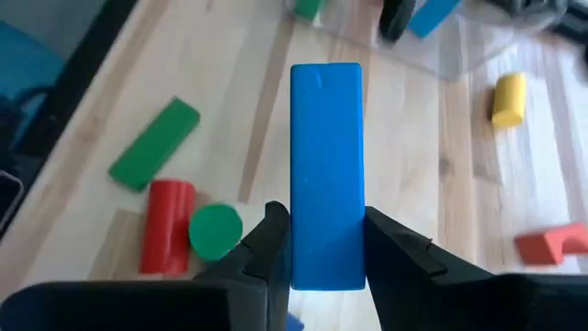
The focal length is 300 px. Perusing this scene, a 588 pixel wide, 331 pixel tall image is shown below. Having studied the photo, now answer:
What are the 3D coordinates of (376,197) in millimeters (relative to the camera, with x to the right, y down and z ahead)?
(69, 27, 270)

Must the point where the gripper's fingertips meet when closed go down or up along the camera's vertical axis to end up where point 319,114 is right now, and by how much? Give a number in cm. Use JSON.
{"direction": "up", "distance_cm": 3.6}

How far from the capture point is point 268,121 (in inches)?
10.40

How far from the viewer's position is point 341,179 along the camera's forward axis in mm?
99

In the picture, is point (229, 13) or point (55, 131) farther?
point (229, 13)

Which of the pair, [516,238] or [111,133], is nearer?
[111,133]

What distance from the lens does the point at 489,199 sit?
309 mm

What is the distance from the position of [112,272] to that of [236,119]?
5.61 inches

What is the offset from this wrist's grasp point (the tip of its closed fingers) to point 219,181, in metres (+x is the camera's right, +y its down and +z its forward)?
(-0.073, -0.007, 0.125)

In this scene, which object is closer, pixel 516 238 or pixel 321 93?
pixel 321 93

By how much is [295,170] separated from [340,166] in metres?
0.015

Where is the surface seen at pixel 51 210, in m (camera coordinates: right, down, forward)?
(-0.163, 0.028, 0.195)

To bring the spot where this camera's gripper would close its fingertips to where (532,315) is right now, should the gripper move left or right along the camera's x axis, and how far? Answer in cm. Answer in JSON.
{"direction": "right", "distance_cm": 2.0}

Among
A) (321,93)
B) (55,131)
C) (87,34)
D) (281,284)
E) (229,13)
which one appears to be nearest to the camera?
(281,284)

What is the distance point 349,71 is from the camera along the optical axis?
10.2cm

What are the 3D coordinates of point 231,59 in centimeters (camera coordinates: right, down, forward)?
(-6.2, -9.8, 27.4)

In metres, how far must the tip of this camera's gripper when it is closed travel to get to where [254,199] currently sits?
0.136

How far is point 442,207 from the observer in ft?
0.945

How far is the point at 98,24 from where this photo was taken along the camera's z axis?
24.6 centimetres

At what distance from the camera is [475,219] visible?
0.969 ft

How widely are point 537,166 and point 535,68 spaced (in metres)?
0.160

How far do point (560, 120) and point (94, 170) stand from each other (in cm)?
52.4

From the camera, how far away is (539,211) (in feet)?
1.065

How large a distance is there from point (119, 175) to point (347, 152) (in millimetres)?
172

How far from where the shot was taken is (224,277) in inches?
2.32

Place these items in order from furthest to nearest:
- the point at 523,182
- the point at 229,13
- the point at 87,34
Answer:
the point at 523,182 > the point at 229,13 > the point at 87,34

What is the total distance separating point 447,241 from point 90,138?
1.015 ft
